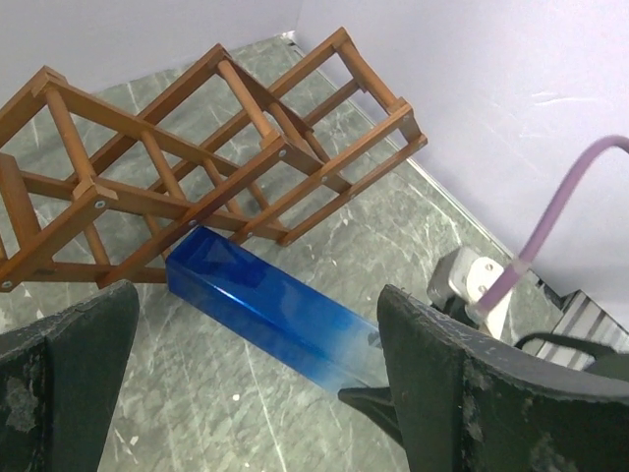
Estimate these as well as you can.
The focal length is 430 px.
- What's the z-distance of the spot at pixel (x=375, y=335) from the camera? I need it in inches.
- 15.6 in
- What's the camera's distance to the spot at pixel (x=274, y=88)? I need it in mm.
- 482 mm
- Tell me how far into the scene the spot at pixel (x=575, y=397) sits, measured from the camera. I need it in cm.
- 5.4 cm
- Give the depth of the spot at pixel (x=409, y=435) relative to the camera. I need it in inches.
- 4.5 in
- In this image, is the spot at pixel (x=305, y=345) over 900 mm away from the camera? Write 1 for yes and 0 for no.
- 0
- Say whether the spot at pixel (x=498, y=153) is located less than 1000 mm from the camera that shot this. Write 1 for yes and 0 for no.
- 1
